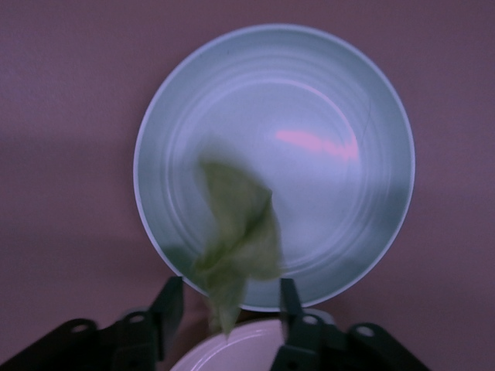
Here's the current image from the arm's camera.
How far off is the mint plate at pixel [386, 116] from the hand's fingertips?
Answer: 163 mm
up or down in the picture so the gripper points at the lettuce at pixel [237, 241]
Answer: up
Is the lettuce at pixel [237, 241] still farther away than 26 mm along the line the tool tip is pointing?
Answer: yes
